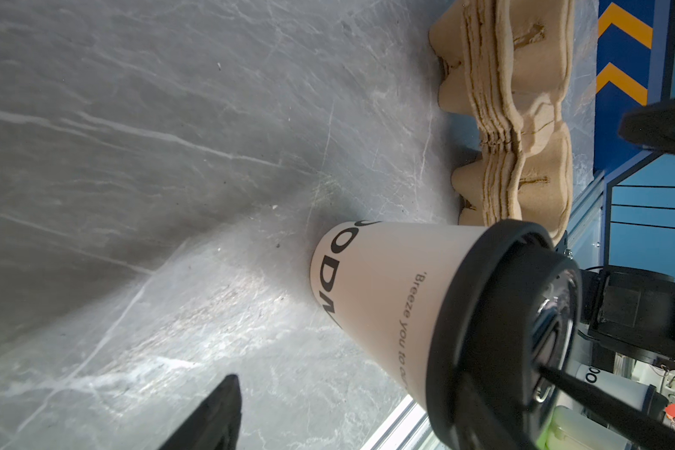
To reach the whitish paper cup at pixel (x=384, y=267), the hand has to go right.
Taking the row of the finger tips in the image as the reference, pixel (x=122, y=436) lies below it.
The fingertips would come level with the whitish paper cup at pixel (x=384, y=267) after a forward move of 4 centimetres.
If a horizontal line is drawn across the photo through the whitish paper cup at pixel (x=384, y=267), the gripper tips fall below it.
